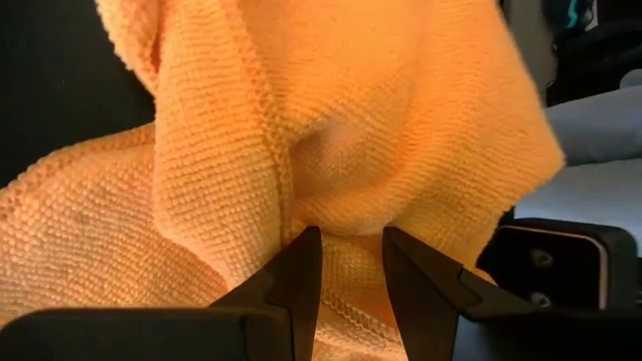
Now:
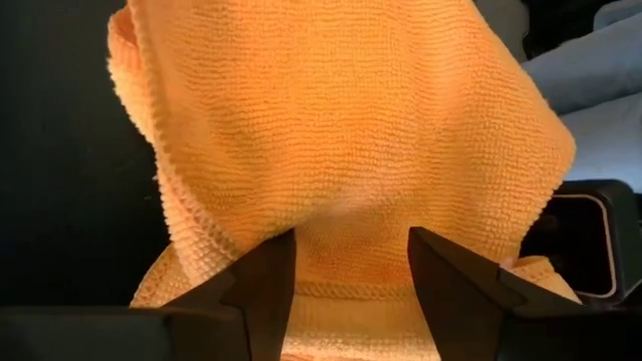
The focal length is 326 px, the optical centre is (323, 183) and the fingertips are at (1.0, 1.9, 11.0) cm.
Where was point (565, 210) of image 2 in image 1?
[560, 247]
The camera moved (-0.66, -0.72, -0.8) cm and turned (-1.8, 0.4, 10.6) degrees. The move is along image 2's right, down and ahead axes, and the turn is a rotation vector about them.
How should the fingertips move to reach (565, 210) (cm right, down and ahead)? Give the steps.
Match in image 1: (560, 247)
Lens distortion: small
With the camera's turn undone = (560, 247) rotated by (1.8, -0.4, -10.6) degrees = (562, 192)
Shift in y = 192 − 210 = -18 px
Pixels from centre = 192 − 183 = 9 px
Depth = (focal length × move down − pixels from centre × move ahead) ÷ shift = (326 × (-0.72) − 9 × (-0.8)) ÷ (-18) = (-234.72 − (-7.2)) ÷ (-18) = -227.52 ÷ (-18) = 12.6 cm
Right of the camera = (x − centre x) × depth ÷ focal length = (565 − 323) × 12.6 ÷ 326 = 9.4 cm
Down from the camera = (y − centre y) × depth ÷ focal length = (210 − 183) × 12.6 ÷ 326 = 1.0 cm
From the fingertips = (right, down, depth) − fingertips = (9.4, 1.0, 12.6) − (1.0, 1.9, 11.0) = (8.4, -0.9, 1.6) cm
If I closed now, would that point be between the fingertips? no
